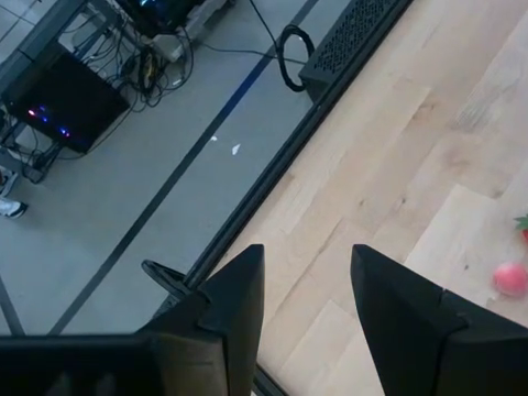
Q1. What's the move from fingertips to the red ball, per gripper axis in millimetres? Number only. Count right and up and forward as positive.
A1. 210, -125, 194

